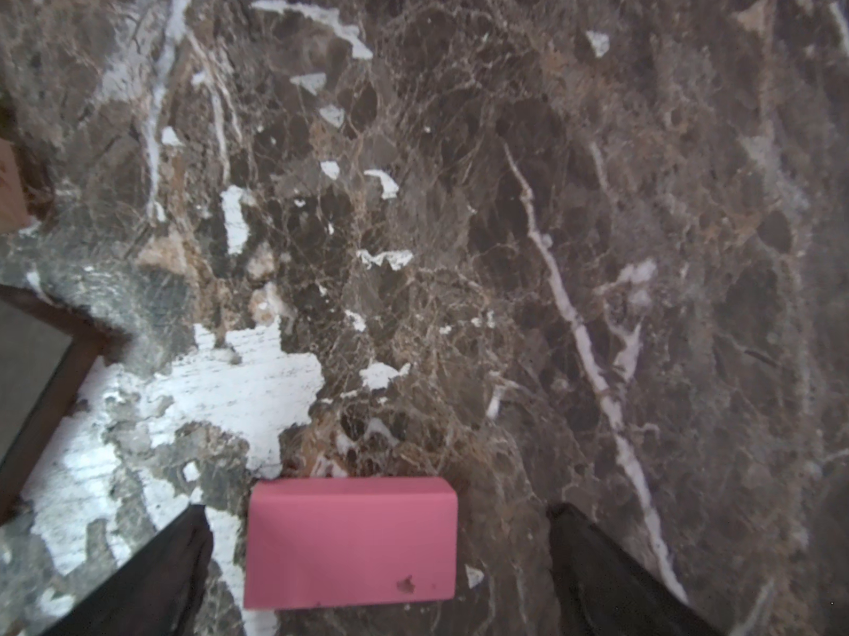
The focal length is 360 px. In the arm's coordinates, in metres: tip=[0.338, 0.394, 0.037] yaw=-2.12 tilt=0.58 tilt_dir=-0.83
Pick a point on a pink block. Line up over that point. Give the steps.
Pink block: pixel (348, 541)
Where the gripper would land: (375, 513)
Gap right in the picture ≈ -0.007 m
Gap up in the picture ≈ -0.007 m
Picture right, in the arm's axes = (cos(yaw), sin(yaw)) = (cos(-2.12), sin(-2.12)) = (-0.522, -0.853)
Picture up, in the arm's axes = (-sin(yaw), cos(yaw)) = (0.853, -0.522)
Move = gap right × picture right + gap up × picture up = -0.007 × (-0.522, -0.853) + (-0.007) × (0.853, -0.522) = (-0.002, 0.010) m
New position = tip + move = (0.338, 0.394) + (-0.002, 0.010) = (0.336, 0.404) m
Distance to move = √((-0.002)² + 0.010²) = 0.010 m
Lined up before the move (within 0.02 m)? 0.010 < 0.02, so yes
